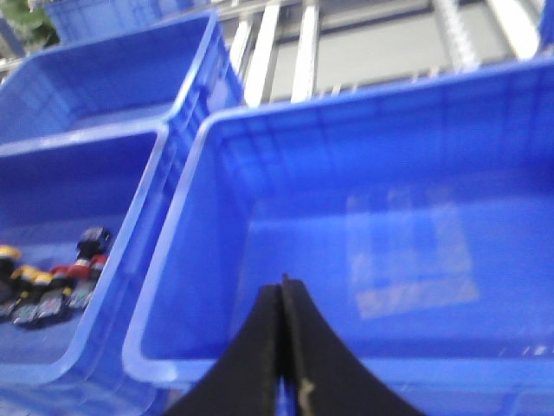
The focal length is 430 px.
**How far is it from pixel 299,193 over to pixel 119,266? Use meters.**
0.281m

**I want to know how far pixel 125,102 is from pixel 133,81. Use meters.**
0.064m

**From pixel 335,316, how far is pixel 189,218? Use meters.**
0.199m

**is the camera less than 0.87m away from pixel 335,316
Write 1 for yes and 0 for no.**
1

